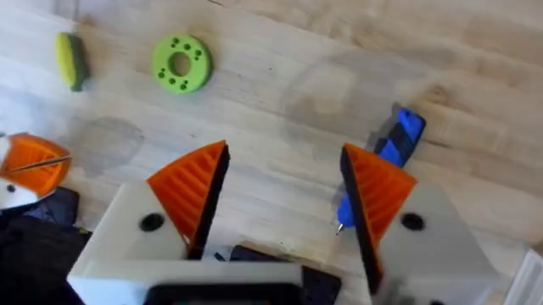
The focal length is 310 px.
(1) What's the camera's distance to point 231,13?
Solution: Around 470 millimetres
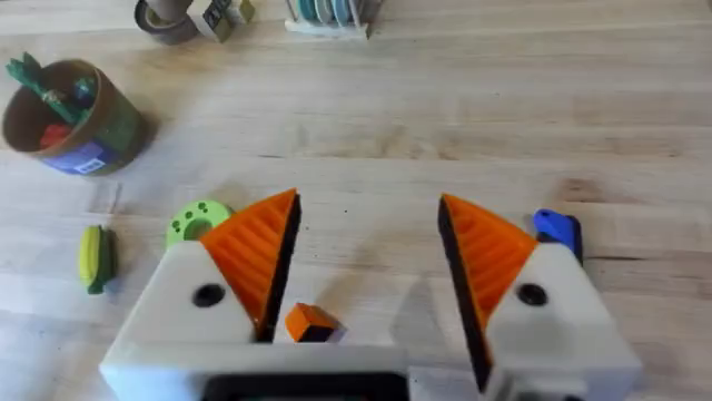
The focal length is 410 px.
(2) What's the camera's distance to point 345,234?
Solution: Around 469 millimetres
